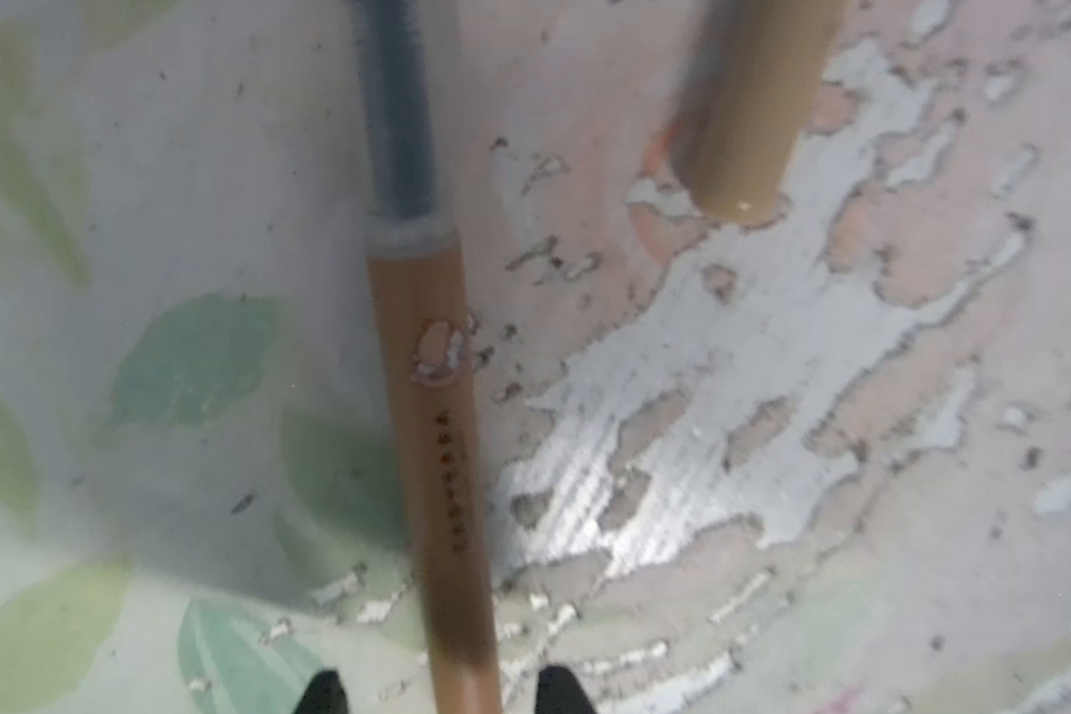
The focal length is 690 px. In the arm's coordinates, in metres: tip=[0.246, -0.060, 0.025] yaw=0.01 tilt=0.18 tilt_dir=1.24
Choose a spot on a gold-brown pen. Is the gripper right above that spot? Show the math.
Gold-brown pen: pixel (412, 234)
Going straight down, the gripper lands at: (427, 666)
Offset right in the picture ≈ -0.001 m
Offset up in the picture ≈ 0.059 m
Picture right, in the arm's axes = (cos(yaw), sin(yaw)) = (cos(0.01), sin(0.01)) = (1.000, 0.010)
Picture up, in the arm's axes = (-sin(yaw), cos(yaw)) = (-0.010, 1.000)
Move = offset right × picture right + offset up × picture up = -0.001 × (1.000, 0.010) + 0.059 × (-0.010, 1.000) = (-0.002, 0.059) m
Goal = tip + move = (0.246, -0.060) + (-0.002, 0.059) = (0.244, -0.001) m
Distance to move = √((-0.002)² + 0.059²) = 0.059 m
Lined up (within 0.02 m)? 0.059 ≥ 0.02, so no
